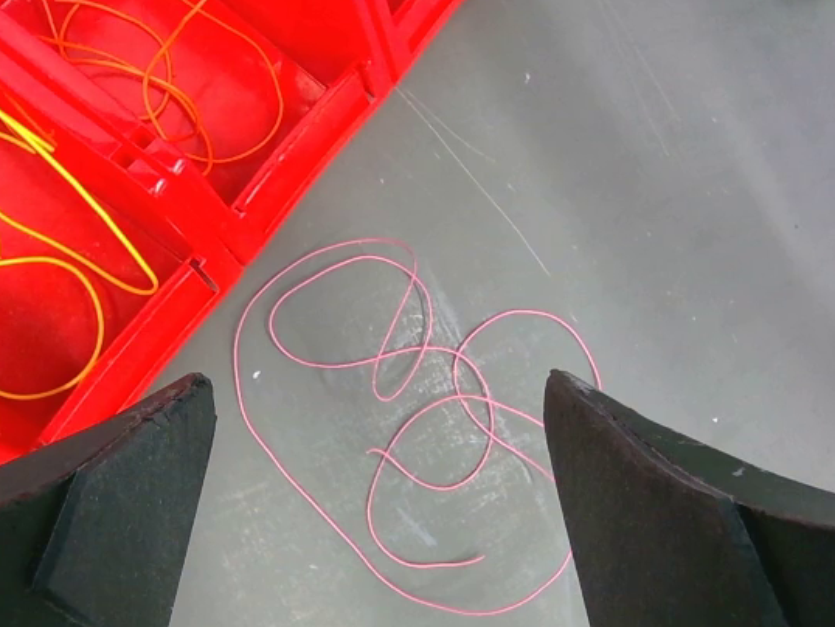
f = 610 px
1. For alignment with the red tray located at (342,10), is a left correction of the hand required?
Yes
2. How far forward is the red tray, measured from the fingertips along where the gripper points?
I'd say 19.3 cm.
